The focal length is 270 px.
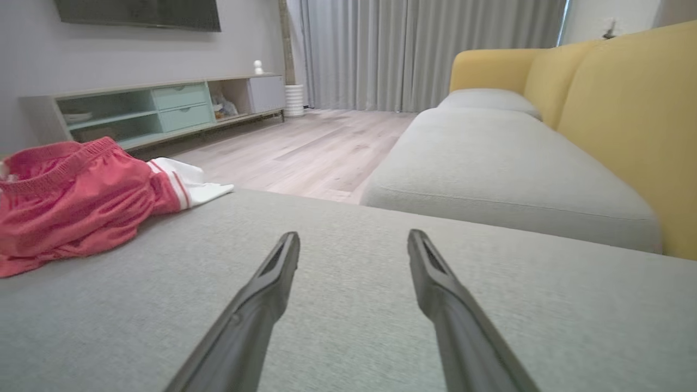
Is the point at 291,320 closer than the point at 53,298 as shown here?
Yes

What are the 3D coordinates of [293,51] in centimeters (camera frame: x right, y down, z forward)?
(-69.9, -211.7, 337.9)

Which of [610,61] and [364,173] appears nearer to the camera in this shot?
[610,61]

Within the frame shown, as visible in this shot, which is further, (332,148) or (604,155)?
(332,148)

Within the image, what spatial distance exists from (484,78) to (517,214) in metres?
2.390

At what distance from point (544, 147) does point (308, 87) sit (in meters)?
3.752

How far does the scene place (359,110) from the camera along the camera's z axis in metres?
3.727

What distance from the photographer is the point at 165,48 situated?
2055 mm

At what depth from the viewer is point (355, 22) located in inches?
128.26

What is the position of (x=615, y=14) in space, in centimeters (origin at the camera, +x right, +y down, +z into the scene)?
(157.3, -120.0, 146.4)

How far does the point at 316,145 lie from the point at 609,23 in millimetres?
2049

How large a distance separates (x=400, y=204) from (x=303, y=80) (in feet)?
12.315

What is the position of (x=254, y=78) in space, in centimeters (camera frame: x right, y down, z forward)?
(-88.4, -130.7, 249.8)

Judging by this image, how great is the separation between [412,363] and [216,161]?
1.994 metres

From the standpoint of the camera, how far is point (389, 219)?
369 mm

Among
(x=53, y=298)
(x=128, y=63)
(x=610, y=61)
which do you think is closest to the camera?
(x=53, y=298)

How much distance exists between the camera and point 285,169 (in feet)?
5.537

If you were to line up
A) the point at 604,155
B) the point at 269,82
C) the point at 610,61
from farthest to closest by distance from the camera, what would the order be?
1. the point at 269,82
2. the point at 610,61
3. the point at 604,155

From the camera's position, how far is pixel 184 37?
216.6cm

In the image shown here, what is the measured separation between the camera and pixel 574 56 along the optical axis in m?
1.195

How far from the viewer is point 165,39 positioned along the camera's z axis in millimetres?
2035

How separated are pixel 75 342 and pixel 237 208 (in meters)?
0.237

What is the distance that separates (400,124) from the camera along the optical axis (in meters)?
2.773
